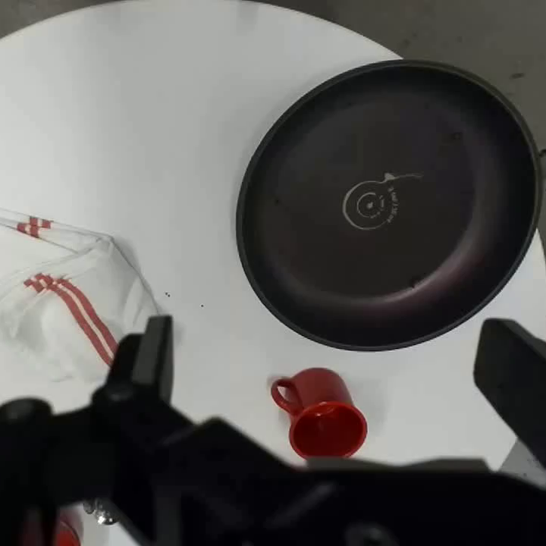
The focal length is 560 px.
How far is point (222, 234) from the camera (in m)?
0.635
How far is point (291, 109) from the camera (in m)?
0.536
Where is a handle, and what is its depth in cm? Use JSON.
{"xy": [283, 384], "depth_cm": 70.7}
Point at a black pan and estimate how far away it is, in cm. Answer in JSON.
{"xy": [397, 177], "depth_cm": 60.9}
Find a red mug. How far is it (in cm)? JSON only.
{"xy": [327, 431], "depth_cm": 70.8}
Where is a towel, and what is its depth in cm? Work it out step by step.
Position in the image: (37, 275)
Endpoints: (27, 362), (63, 224)
Apparent size = sqrt((63 - 27)^2 + (362 - 224)^2) = 143 px
Physical size: about 17.0 cm
Distance = focal length * physical size / apparent size = 560 * 17.0 / 143 = 66.6 cm
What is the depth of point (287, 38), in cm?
55.2
